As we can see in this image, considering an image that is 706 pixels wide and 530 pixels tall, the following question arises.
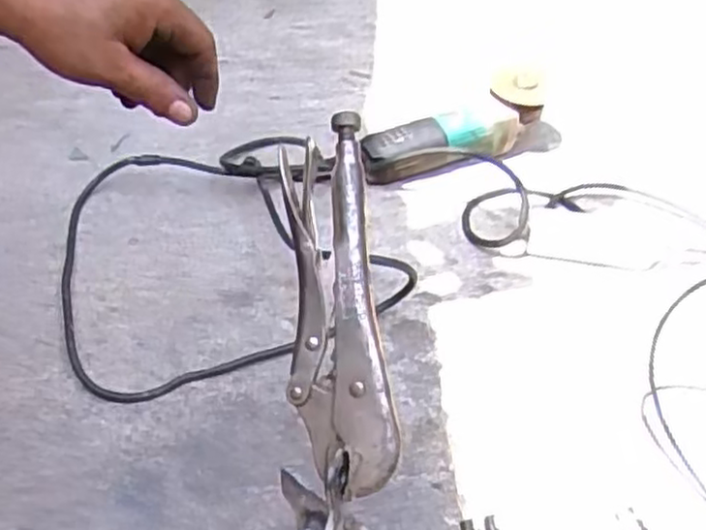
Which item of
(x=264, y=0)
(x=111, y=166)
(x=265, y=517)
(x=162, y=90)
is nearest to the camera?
(x=162, y=90)

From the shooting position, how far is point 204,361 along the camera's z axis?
0.71 m

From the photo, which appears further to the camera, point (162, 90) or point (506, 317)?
point (506, 317)

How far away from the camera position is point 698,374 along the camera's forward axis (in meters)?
0.77

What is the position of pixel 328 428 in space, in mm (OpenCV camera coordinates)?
(-14, 95, 431)

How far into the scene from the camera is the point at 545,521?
615mm

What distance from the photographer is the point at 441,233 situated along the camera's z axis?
2.969 feet

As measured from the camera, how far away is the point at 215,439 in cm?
65.2

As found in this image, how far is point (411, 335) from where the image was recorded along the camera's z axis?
767 millimetres

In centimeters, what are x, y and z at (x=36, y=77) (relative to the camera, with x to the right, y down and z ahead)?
(-44.7, -26.5, 102.3)

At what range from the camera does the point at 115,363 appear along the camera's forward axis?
692mm

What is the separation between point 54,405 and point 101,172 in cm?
32.9

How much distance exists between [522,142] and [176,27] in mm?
711

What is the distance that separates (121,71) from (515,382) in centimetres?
47.7

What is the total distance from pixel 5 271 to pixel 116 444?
262 mm

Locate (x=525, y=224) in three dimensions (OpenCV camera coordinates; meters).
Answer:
(0.196, -0.046, 0.876)

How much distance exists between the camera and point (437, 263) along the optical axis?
859 mm

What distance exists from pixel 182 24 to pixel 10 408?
40.0cm

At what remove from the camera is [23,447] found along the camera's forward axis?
0.62 m

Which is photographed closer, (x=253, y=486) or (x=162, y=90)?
(x=162, y=90)

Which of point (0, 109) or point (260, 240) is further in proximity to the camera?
point (0, 109)

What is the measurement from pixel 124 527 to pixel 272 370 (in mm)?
197

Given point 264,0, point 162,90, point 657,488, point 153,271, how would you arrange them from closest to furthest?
point 162,90 → point 657,488 → point 153,271 → point 264,0
